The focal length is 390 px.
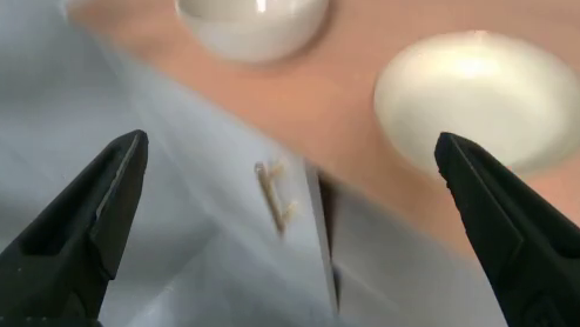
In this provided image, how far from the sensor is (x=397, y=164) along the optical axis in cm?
29.9

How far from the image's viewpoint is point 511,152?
294mm

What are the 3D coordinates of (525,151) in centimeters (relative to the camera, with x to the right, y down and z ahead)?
(17.3, -0.9, 29.2)

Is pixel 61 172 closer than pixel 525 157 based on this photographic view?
No

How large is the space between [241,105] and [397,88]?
14.5 cm

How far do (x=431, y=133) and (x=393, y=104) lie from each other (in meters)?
0.04

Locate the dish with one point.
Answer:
(484,99)

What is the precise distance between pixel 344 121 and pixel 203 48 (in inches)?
7.86

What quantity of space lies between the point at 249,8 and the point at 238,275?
78.4 cm

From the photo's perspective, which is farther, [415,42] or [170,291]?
[170,291]

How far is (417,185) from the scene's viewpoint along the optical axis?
286mm

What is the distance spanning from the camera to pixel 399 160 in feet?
0.98

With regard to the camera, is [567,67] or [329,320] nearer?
[567,67]

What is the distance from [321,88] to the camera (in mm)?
358

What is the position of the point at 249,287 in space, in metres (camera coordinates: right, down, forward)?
(-0.111, 0.330, 1.028)

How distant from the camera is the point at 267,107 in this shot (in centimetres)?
36.0

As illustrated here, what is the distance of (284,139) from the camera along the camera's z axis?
33.7 cm

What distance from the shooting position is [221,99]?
1.248 ft
